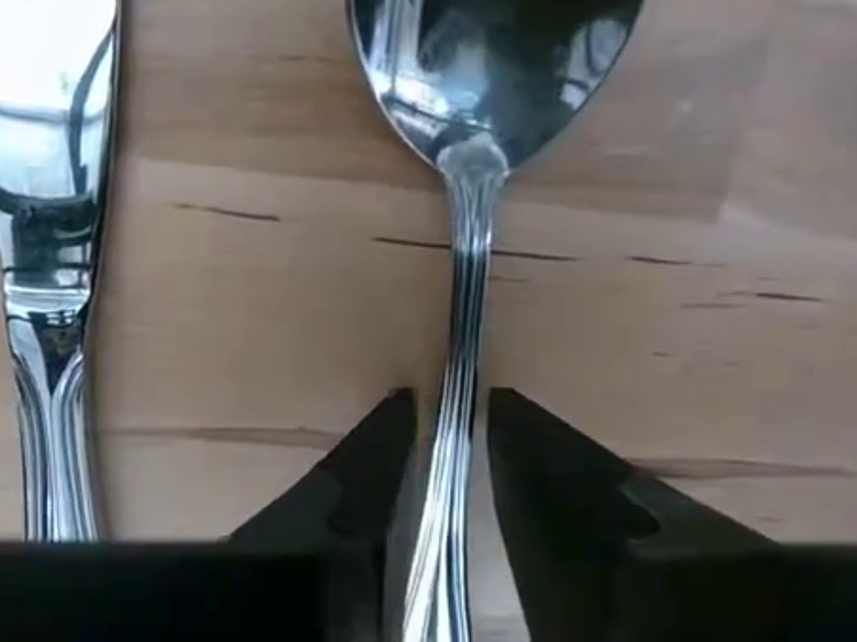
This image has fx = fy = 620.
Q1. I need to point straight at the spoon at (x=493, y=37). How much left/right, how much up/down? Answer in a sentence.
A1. For the TCP to aim directly at the spoon at (x=493, y=37), the required in-plane correction is 0.3 cm to the right and 6.1 cm up.

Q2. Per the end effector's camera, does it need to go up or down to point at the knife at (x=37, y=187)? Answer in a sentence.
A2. Going by the hand-eye camera, the hand must shift toward the knife at (x=37, y=187) up.

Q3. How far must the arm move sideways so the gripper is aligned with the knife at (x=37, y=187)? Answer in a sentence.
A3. Lining my fingers up with the knife at (x=37, y=187) takes a sideways move of 6.4 cm to the left.

